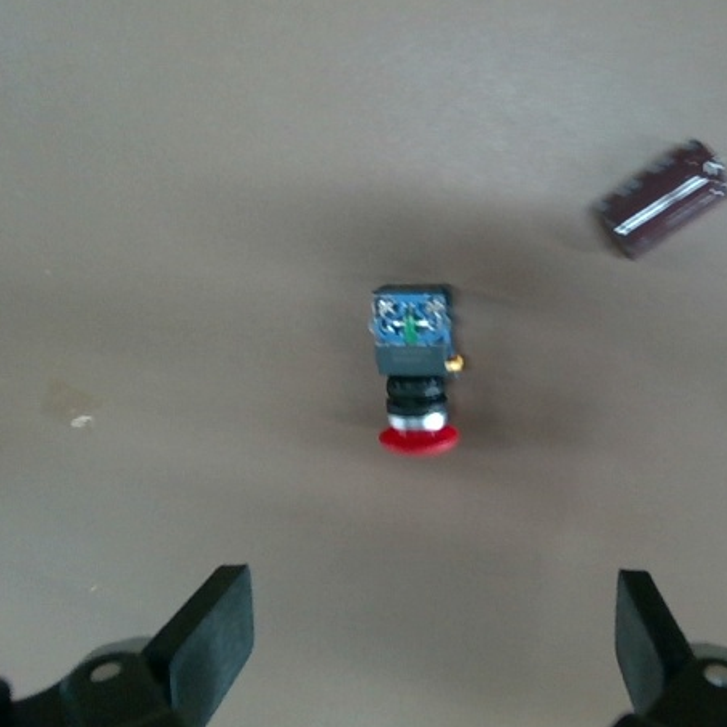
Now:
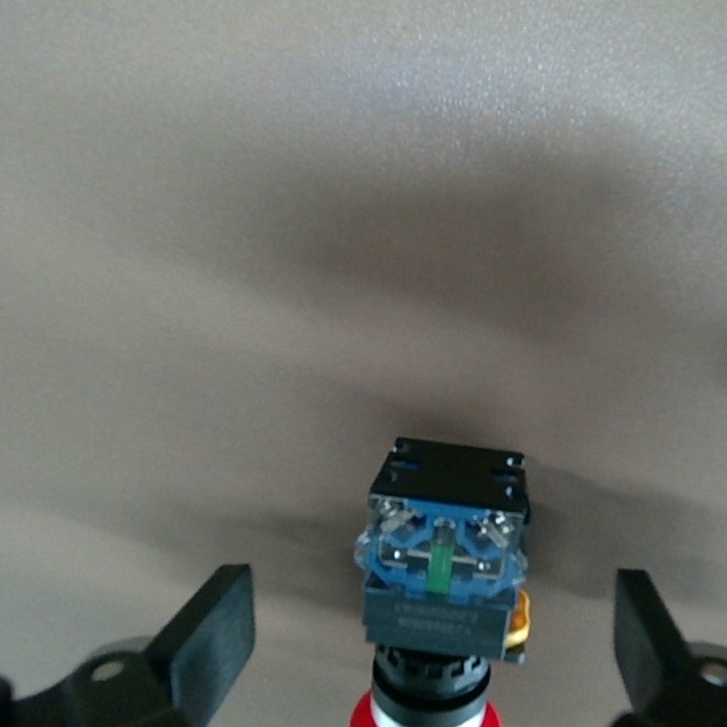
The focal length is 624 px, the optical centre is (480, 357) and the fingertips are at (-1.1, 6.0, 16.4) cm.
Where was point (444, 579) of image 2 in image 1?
[412, 335]
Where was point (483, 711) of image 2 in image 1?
[445, 417]
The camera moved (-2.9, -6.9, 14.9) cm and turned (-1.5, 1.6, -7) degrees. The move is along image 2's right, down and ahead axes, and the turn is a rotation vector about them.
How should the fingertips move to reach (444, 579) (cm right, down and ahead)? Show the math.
Match in image 1: (412, 335)
Lens distortion: small
With the camera's turn undone = (412, 335) rotated by (1.5, -1.6, 7) degrees = (398, 309)
Parallax in y = 309 - 579 = -270 px
Pixels from centre = 309 - 357 = -48 px
Depth = (focal length · move down - pixels from centre · move ahead) / parallax = (624 · (-6.9) - (-48) · 14.9) / (-270) = (-4305.6 - (-715.2)) / (-270) = -3590.4 / (-270) = 13.3 cm
Right of the camera = (x - centre x) · depth / focal length = (444 - 480) · 13.3 / 624 = -0.8 cm
Down from the camera = (y - centre y) · depth / focal length = (579 - 357) · 13.3 / 624 = 4.7 cm
Offset = (right, down, depth) - fingertips = (-0.8, 4.7, 13.3) - (-1.1, 6.0, 16.4) = (0.3, -1.3, -3.1) cm
Would the fingertips close on that exact spot? maybe
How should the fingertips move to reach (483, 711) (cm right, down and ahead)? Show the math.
Match in image 1: (445, 417)
Lens distortion: small
With the camera's turn undone = (445, 417) rotated by (1.5, -1.6, 7) degrees = (422, 395)
Parallax in y = 395 - 711 = -316 px
Pixels from centre = 395 - 357 = 38 px
Depth = (focal length · move down - pixels from centre · move ahead) / parallax = (624 · (-6.9) - 38 · 14.9) / (-316) = (-4305.6 - 566.2) / (-316) = -4871.8 / (-316) = 15.4 cm
Right of the camera ≈ 0.1 cm
Down from the camera ≈ 8.9 cm
Offset = (right, down, depth) - fingertips = (0.1, 8.9, 15.4) - (-1.1, 6.0, 16.4) = (1.2, 2.9, -1.0) cm
Would the fingertips close on that exact spot? no
